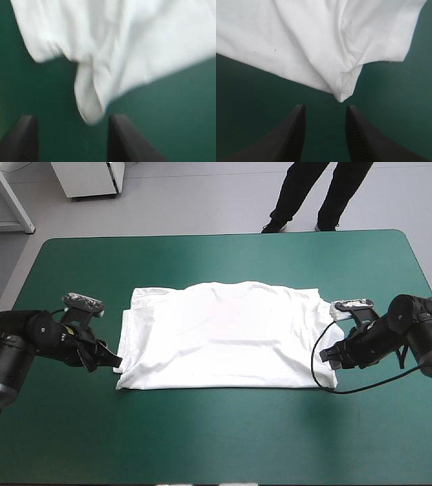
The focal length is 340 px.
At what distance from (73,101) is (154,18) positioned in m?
0.090

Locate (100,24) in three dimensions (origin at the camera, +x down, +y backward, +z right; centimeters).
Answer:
(-4.2, -24.8, -0.5)

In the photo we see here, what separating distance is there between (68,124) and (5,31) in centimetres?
8.9

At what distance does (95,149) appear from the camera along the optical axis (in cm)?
27.2

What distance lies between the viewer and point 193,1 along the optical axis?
0.261 metres

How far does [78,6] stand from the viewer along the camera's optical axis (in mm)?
252

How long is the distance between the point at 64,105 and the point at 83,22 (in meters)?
0.067

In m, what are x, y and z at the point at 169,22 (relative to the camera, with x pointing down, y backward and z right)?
(-0.045, -0.262, 0.047)

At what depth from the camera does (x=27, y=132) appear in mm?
101

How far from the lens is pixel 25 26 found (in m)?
0.253

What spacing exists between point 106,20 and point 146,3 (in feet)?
0.110

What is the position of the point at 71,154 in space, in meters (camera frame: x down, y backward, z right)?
(0.058, -0.271, -0.029)

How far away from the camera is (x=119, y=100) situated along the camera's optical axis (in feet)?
0.885

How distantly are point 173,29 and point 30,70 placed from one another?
0.115 m

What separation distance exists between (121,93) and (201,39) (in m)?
0.073

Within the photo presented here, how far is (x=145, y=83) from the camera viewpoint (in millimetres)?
269

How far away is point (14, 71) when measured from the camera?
260 millimetres

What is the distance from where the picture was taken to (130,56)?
26.3 cm
